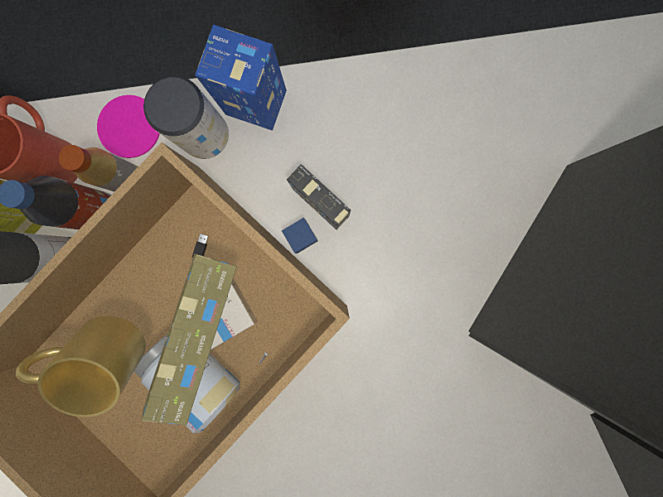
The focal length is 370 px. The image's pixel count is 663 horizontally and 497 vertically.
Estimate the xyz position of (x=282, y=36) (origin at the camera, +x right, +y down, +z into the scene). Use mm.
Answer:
(-195, -839, 1468)

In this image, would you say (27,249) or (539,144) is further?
(539,144)

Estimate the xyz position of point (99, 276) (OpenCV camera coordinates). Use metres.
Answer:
(-0.332, 0.040, 0.533)

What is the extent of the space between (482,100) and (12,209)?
2.189ft

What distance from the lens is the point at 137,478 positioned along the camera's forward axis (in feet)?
1.762

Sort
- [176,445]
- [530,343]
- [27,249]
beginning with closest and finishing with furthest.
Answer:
[530,343] → [27,249] → [176,445]

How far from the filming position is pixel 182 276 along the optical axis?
1.793 ft

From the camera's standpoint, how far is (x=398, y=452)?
536 millimetres

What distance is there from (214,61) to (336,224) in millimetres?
240

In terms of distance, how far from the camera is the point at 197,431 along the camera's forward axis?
0.469 metres

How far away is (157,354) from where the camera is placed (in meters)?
0.467

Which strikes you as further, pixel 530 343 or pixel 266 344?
pixel 266 344

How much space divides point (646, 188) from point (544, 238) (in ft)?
0.454

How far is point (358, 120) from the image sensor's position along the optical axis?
1.811 ft

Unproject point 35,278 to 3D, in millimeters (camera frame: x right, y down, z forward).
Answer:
(-344, 35, 432)

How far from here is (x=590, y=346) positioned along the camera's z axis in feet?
1.007

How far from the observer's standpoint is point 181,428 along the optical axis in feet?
1.772

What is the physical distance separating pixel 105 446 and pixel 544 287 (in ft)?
2.069

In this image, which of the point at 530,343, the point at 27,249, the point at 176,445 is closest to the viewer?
the point at 530,343

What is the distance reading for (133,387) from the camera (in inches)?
21.38

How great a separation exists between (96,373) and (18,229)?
247 mm

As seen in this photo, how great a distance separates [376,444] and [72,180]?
59.2cm
